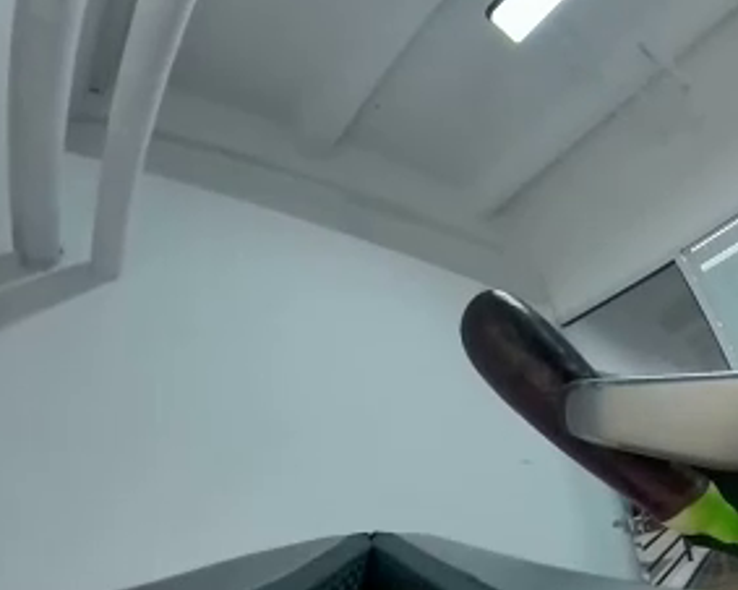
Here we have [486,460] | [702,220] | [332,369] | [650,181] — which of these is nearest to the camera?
[332,369]

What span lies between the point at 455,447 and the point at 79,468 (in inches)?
55.46

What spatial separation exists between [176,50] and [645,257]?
3.036 meters

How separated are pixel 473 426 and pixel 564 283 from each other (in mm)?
1865

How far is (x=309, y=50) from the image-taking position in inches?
83.12

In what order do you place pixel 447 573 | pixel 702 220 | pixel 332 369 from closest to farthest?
pixel 447 573, pixel 332 369, pixel 702 220

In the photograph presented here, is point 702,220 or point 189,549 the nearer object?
point 189,549

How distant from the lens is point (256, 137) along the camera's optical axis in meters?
2.303

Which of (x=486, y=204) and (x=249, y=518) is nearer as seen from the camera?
(x=249, y=518)

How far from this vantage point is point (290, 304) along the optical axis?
1554mm

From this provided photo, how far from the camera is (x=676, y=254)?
2.320m

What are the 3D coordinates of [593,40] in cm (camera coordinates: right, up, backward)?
(151.4, 178.3, -226.0)

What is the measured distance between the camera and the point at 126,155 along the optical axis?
86.8 centimetres

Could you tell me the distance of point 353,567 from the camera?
0.088 meters

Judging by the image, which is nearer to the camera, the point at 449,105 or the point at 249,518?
the point at 249,518

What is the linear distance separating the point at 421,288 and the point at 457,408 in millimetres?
684

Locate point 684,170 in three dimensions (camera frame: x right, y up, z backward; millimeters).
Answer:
(2269, 946, -2351)

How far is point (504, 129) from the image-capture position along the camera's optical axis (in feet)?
9.411

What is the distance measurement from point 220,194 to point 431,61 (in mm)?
1645

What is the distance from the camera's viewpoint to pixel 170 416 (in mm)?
1061

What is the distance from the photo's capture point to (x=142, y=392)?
41.35 inches

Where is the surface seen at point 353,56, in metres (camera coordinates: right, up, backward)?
(-0.097, 1.409, -2.156)

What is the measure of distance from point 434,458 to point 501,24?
1895 millimetres
